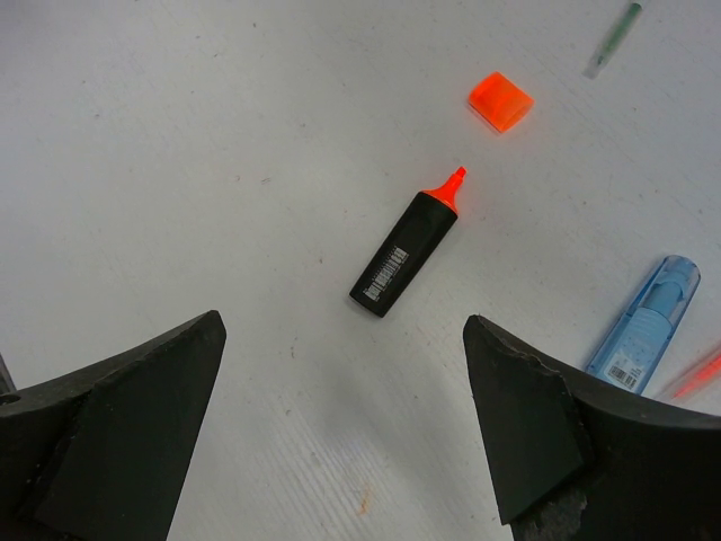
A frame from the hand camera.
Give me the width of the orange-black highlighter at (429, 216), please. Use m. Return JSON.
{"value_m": 0.026}

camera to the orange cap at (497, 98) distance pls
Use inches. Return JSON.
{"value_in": 10.5}

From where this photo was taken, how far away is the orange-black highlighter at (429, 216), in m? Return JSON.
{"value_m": 0.249}

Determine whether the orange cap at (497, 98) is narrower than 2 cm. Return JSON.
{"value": false}

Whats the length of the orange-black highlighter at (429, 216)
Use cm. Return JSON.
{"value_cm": 9.9}

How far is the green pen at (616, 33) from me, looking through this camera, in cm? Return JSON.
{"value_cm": 27.8}

